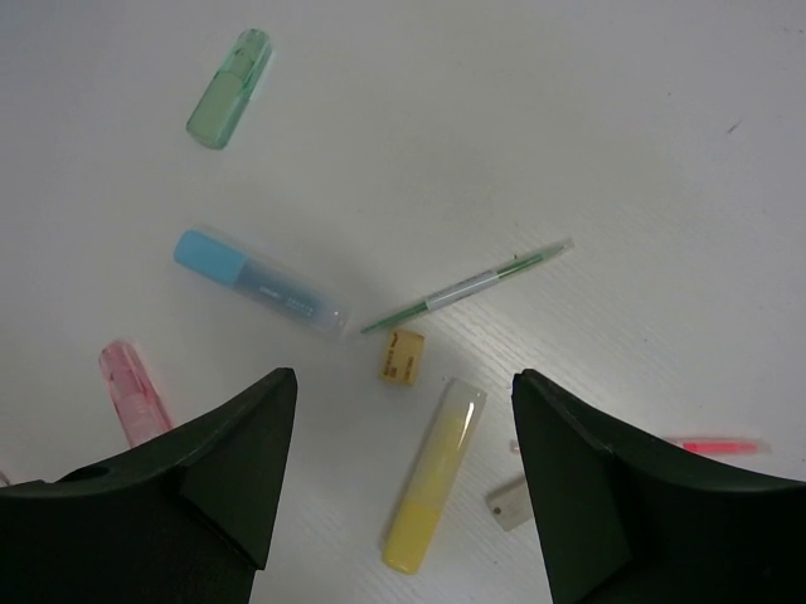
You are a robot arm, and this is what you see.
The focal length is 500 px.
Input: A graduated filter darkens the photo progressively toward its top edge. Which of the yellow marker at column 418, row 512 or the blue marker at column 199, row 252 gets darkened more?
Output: the blue marker
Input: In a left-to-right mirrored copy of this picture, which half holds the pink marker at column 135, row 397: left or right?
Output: right
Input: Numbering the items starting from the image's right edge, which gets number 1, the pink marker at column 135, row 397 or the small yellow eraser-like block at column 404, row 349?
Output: the small yellow eraser-like block
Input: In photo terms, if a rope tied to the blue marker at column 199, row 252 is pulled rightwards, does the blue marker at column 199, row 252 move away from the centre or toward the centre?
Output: toward the centre
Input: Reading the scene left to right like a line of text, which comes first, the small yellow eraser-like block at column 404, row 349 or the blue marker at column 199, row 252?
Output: the blue marker
